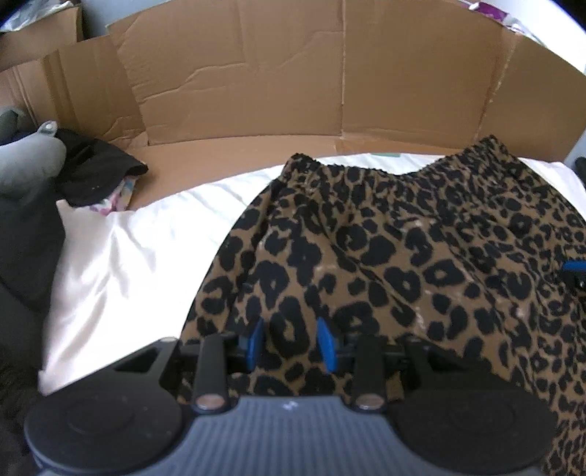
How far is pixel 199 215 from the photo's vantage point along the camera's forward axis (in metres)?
0.229

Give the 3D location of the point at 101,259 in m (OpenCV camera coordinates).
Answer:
(-0.173, 0.005, 0.196)

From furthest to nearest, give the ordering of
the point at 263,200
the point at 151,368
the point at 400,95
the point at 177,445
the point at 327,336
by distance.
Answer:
the point at 400,95 → the point at 263,200 → the point at 327,336 → the point at 151,368 → the point at 177,445

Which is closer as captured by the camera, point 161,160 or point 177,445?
point 177,445

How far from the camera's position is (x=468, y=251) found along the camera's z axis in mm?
179

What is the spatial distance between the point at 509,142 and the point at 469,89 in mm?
112

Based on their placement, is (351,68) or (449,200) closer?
(449,200)

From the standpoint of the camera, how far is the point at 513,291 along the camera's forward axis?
0.494 feet

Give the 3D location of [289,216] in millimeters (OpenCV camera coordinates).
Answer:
(-4, -27, 193)

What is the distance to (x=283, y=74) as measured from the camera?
268mm

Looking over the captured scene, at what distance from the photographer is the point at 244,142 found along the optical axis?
327mm

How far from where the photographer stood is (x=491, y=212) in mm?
195

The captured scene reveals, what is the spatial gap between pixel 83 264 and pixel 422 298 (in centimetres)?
26.9

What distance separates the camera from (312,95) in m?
0.285

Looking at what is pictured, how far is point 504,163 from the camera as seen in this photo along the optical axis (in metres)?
0.238

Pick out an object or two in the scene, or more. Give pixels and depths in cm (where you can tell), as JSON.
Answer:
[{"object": "folded-out cardboard wall", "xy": [256, 73], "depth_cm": 27.0}, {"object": "grey neck pillow", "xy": [26, 165]}, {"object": "leopard-print skirt", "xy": [403, 238], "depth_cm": 18.6}]

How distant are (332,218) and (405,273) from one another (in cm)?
6.6

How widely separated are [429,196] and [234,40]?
272mm
